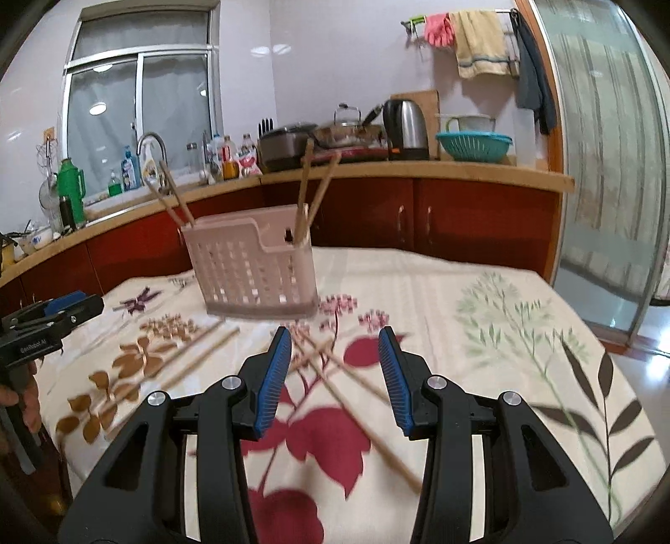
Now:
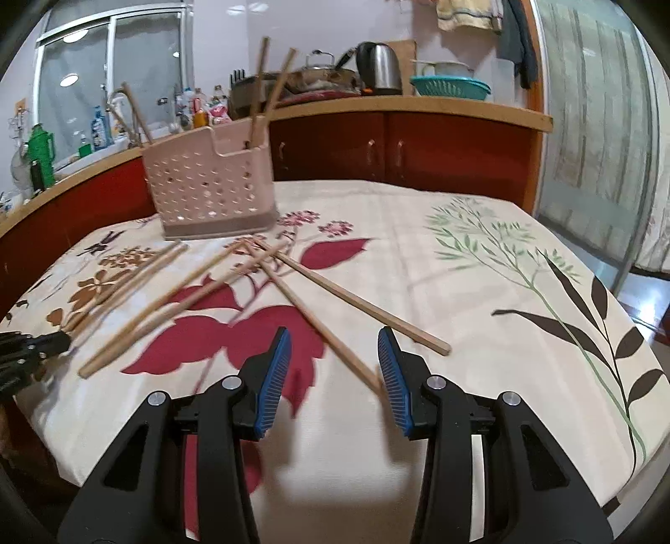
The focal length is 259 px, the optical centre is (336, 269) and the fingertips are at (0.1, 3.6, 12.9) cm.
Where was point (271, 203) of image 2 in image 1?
[313, 292]
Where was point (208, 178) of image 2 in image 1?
[253, 267]
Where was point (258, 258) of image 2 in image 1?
[307, 355]
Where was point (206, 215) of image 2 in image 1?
[250, 300]
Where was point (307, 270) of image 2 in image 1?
[351, 368]
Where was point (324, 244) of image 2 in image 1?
[364, 340]
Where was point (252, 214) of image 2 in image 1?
[296, 304]
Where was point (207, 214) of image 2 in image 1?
[251, 299]
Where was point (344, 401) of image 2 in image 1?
[386, 488]
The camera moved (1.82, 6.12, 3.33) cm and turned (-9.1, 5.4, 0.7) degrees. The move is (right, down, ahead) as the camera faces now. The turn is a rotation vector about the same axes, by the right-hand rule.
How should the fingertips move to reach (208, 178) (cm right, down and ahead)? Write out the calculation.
Same point in image 1: (253, 267)
Lens distortion: too large to triangulate
Depth by eye ≈ 27.5 cm
Right of the camera ≈ -15.6 cm
Down from the camera ≈ -11.2 cm
Offset = (right, down, depth) − fingertips = (-15.6, -11.2, 27.5) − (0.1, 3.6, 12.9) = (-15.7, -14.8, 14.6) cm
Between the fingers? no
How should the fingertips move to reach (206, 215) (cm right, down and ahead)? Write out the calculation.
Same point in image 1: (250, 300)
Lens distortion: too large to triangulate
Depth by eye ≈ 30.3 cm
Right of the camera ≈ -16.9 cm
Down from the camera ≈ -7.1 cm
Offset = (right, down, depth) − fingertips = (-16.9, -7.1, 30.3) − (0.1, 3.6, 12.9) = (-17.0, -10.7, 17.4) cm
Between the fingers? no
